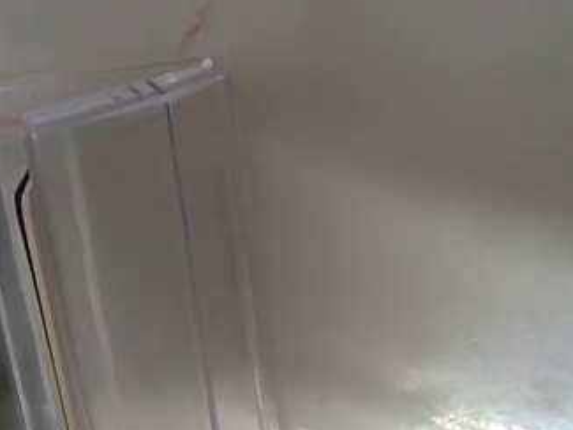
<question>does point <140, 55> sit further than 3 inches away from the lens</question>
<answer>Yes</answer>
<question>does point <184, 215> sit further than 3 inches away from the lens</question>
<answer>Yes</answer>
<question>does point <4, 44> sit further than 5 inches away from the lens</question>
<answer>Yes</answer>
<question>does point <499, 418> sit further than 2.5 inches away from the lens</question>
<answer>Yes</answer>
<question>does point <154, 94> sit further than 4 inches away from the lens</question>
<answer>Yes</answer>
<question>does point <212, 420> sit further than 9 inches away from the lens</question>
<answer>No</answer>
